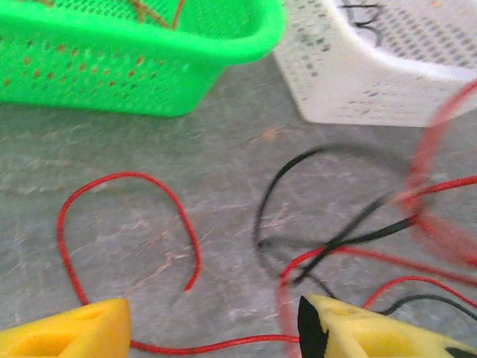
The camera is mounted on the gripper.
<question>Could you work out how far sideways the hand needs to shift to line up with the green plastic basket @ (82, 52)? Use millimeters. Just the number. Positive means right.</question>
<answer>-74</answer>
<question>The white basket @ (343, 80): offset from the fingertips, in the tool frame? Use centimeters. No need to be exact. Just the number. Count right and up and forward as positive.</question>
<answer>[10, 4, 20]</answer>
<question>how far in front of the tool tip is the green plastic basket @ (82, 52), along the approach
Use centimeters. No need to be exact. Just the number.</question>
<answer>13</answer>
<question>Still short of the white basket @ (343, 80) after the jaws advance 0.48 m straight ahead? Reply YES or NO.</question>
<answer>NO</answer>
